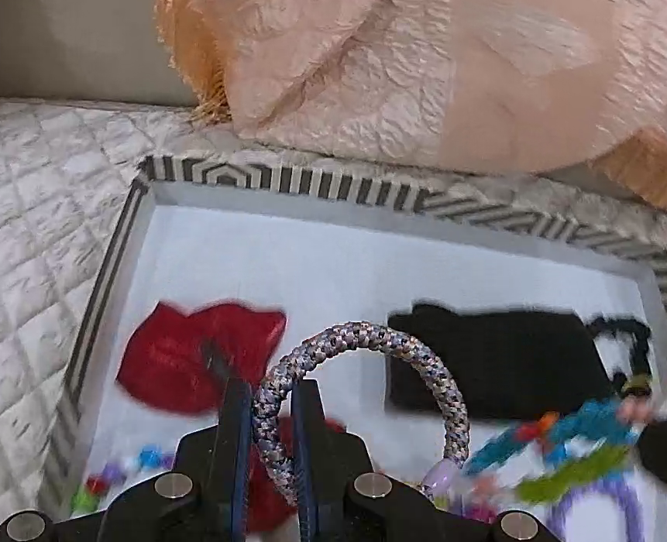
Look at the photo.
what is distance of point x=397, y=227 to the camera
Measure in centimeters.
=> 26.4 cm.
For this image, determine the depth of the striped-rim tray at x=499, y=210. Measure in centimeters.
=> 25.2 cm.
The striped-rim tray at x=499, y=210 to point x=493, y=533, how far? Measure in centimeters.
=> 21.0 cm.
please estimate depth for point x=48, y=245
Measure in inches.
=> 9.3 in.
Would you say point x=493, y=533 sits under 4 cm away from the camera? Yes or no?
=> No.
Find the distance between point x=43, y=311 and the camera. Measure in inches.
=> 8.4 in.
